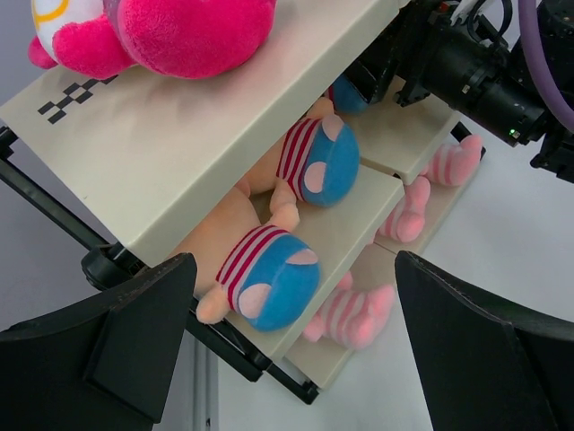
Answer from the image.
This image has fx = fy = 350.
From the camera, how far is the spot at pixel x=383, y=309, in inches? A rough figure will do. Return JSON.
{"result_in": 18}
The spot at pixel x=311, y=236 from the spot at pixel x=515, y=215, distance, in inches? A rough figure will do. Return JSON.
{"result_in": 15}
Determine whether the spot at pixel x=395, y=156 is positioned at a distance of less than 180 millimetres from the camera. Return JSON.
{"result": false}
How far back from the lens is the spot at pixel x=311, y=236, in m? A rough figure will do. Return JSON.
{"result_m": 0.38}
